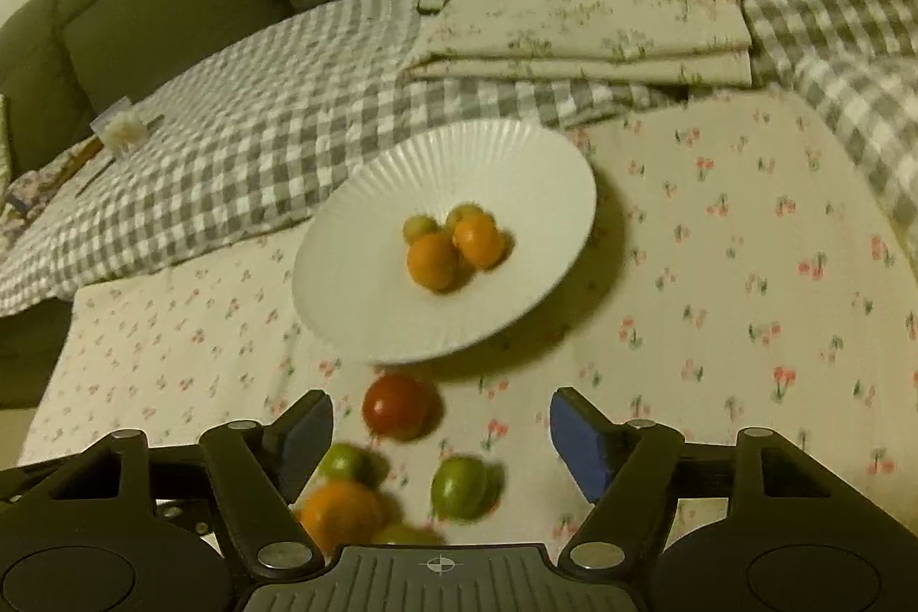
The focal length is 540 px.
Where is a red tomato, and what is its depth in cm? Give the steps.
Pixel: (396, 408)
Opposite edges: (364, 397), (428, 417)
Span in pixels = √((428 − 364)² + (417 − 397)²) = 67 px
Real span ≈ 3.7 cm
Distance from the camera = focal length × real span / span in pixels = 540 × 3.7 / 67 = 29.8 cm
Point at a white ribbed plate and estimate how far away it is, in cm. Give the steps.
Pixel: (356, 295)
Opposite edges: (304, 324), (583, 156)
Span in pixels = √((583 − 304)² + (324 − 156)²) = 326 px
Real span ≈ 20.8 cm
Distance from the camera = focal length × real span / span in pixels = 540 × 20.8 / 326 = 34.5 cm
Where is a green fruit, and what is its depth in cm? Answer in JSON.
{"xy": [459, 488], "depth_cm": 23.9}
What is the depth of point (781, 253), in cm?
25.4
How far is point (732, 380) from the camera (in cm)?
23.4
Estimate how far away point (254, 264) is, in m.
0.458
